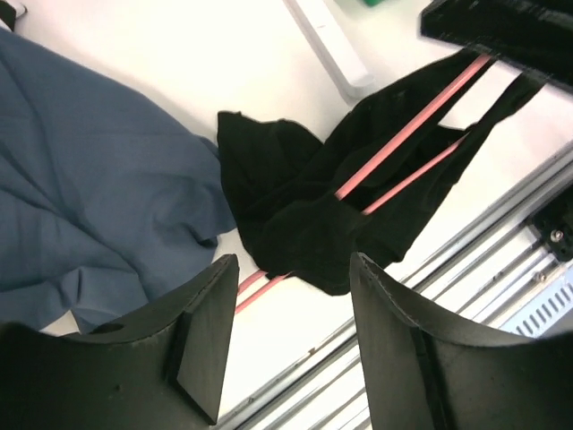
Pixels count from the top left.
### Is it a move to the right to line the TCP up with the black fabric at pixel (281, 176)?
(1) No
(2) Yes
(1)

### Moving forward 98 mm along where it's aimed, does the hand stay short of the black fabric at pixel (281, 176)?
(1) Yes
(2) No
(1)

